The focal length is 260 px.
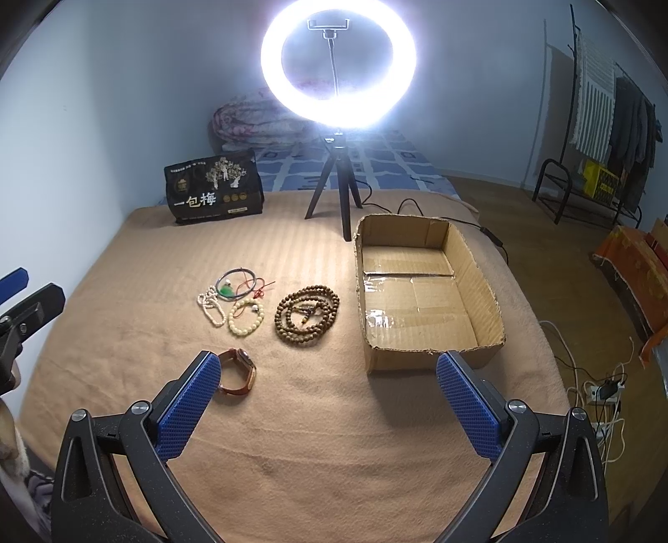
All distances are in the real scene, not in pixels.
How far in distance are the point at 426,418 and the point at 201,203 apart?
60.2cm

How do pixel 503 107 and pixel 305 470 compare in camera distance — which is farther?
pixel 503 107

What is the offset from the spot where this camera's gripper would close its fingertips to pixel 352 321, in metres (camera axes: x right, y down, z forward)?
(0.031, 0.023, 0.215)

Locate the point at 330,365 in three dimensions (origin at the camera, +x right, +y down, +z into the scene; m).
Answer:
(0.001, 0.106, 0.297)

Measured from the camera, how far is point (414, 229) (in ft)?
1.424

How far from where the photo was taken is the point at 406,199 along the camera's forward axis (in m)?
0.576

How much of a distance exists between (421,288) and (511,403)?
0.326m

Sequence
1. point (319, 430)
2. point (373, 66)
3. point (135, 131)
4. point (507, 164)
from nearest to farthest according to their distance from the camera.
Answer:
point (319, 430)
point (373, 66)
point (135, 131)
point (507, 164)

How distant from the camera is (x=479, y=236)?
50.0 cm

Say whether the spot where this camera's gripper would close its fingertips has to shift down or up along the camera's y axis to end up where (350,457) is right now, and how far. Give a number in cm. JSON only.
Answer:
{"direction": "down", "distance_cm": 14.7}

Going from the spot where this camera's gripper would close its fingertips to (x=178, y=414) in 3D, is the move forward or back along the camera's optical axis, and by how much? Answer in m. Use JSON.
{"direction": "back", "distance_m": 0.063}

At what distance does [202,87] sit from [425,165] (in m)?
1.092

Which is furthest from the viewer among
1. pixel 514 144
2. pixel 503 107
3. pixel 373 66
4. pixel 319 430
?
pixel 514 144

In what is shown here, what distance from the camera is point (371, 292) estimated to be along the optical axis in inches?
14.76

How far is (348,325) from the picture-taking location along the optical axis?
1.112ft

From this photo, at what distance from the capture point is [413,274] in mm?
397

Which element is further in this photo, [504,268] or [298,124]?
[298,124]

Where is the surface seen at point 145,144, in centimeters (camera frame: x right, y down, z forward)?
(-62.9, -45.4, 62.1)

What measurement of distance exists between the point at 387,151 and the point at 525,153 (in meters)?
1.399

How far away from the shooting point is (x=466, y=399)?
76 millimetres

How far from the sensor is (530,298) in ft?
2.537

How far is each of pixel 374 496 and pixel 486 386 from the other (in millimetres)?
206

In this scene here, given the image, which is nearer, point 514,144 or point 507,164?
point 514,144

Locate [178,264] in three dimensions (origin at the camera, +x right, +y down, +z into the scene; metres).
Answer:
(-0.302, -0.026, 0.450)

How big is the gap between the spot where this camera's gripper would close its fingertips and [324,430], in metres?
0.166

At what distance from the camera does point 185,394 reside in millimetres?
73

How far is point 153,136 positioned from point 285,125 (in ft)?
1.997
